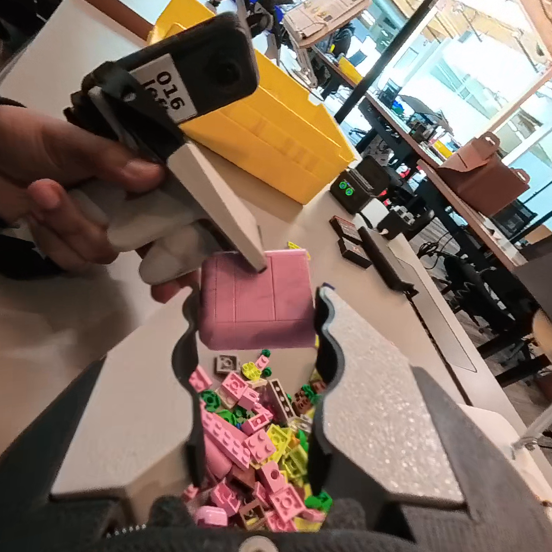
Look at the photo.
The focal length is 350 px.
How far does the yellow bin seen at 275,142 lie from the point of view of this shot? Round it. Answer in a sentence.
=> The depth is 50cm.
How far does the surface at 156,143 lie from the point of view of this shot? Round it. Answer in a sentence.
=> The depth is 16cm.
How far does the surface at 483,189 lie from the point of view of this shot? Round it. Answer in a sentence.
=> The depth is 226cm.
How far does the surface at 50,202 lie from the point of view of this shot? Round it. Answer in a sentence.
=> The depth is 17cm.
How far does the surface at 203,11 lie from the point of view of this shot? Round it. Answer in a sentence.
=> The depth is 56cm.
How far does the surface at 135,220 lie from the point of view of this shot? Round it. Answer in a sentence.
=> The depth is 16cm.
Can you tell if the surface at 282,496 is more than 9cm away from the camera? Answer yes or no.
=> Yes
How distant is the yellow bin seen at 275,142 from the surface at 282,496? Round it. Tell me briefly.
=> About 43cm, straight-line.
